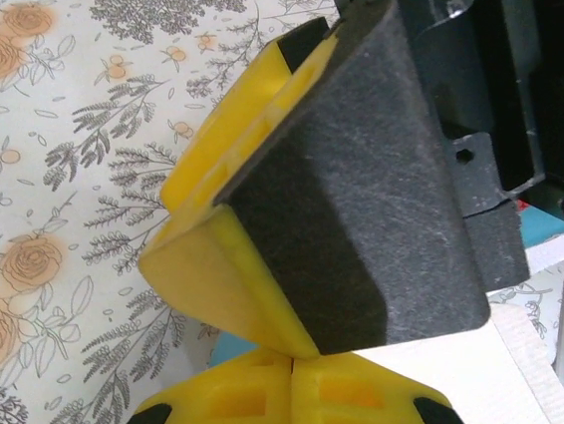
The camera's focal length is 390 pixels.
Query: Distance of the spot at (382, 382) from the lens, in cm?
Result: ~6.9 cm
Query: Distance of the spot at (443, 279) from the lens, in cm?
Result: ~6.7 cm
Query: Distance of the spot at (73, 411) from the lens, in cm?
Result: ~17.5 cm
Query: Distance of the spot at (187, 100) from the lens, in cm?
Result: ~27.3 cm
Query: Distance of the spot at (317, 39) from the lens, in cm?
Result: ~11.7 cm
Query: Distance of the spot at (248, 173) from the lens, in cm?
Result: ~5.6 cm
